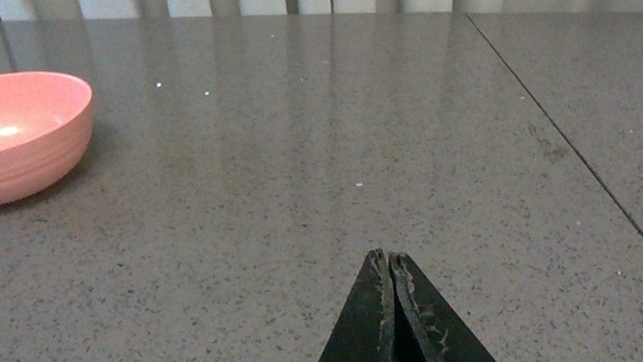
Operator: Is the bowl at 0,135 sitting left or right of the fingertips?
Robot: left
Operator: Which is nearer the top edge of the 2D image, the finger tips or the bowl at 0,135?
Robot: the bowl at 0,135
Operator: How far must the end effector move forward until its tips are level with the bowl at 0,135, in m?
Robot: 0.261
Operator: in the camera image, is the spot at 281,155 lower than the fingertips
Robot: no
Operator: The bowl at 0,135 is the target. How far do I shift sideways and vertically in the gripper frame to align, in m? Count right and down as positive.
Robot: (-0.259, 0.114)
